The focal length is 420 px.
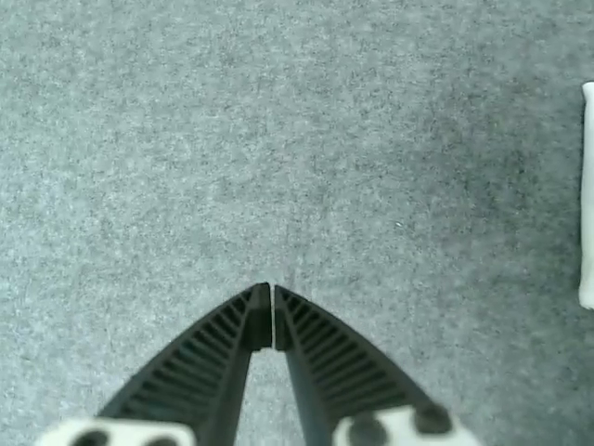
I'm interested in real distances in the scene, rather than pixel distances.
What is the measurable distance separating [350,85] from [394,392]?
10.01 inches

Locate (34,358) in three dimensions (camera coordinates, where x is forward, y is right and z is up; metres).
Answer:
(0.333, -0.207, -0.105)

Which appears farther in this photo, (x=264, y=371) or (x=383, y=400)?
(x=264, y=371)

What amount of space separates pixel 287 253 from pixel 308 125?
9.3cm

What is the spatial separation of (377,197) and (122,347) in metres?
0.221

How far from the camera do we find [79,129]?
1.121 ft

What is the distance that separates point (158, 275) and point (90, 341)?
0.075 meters

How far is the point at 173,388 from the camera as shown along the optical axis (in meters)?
0.087

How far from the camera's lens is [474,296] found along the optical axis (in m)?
0.274

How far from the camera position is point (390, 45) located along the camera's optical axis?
11.72 inches

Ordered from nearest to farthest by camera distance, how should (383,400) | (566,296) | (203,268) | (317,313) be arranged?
(383,400), (317,313), (566,296), (203,268)

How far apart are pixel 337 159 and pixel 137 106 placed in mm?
165

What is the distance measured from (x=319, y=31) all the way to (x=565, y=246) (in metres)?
0.222

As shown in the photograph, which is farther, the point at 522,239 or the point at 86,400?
the point at 86,400

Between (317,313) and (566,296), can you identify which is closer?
(317,313)

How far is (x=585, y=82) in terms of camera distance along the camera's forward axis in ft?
0.891

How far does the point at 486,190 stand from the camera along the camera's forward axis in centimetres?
27.7

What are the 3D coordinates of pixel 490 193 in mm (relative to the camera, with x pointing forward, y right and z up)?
(276, 128, 21)

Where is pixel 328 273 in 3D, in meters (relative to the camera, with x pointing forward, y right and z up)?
(0.293, 0.022, -0.034)

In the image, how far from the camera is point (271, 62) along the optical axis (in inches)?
12.33

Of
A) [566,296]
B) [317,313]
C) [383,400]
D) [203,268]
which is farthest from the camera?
[203,268]

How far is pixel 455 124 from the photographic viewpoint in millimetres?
285

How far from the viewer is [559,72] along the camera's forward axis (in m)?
0.275
